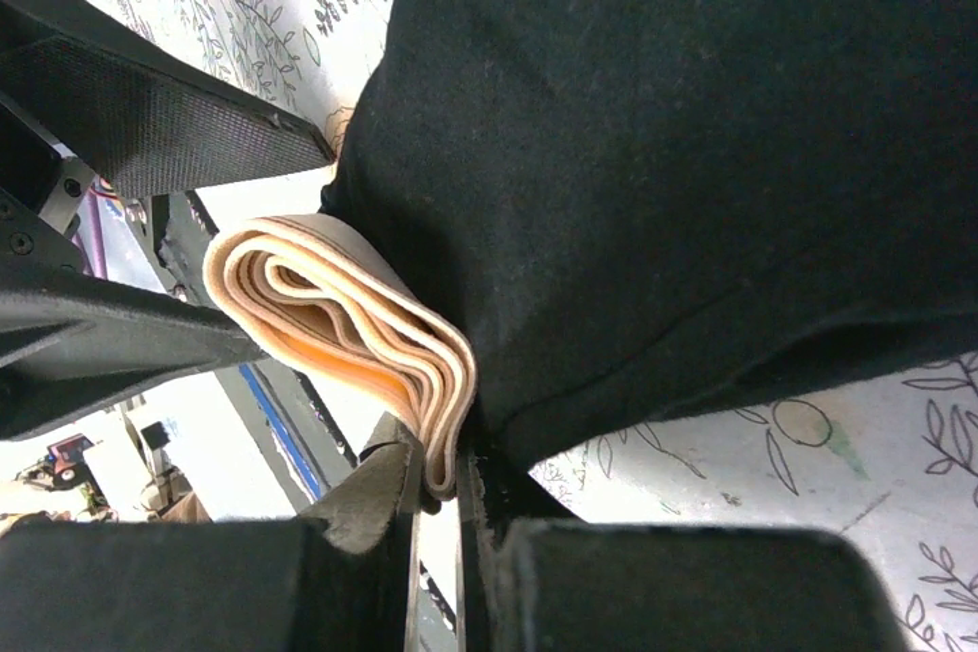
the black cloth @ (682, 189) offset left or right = right: 1.3 in
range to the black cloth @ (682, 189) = 3.2 in
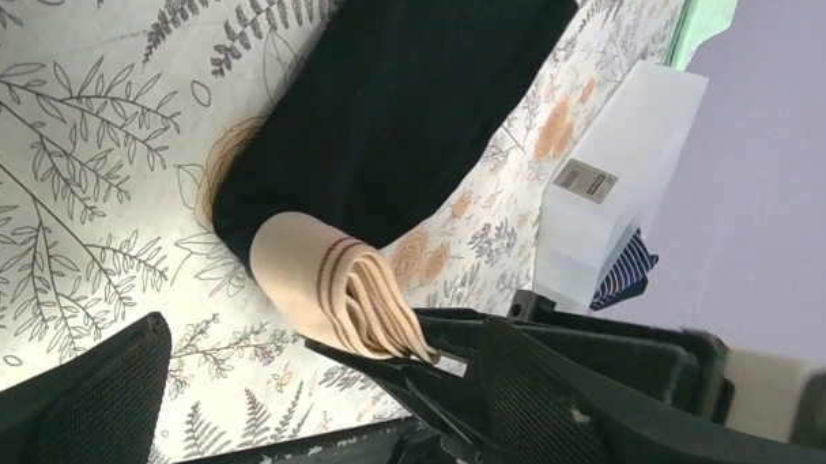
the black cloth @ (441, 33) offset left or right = right: 1.7 in
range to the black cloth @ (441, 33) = 8.6 in
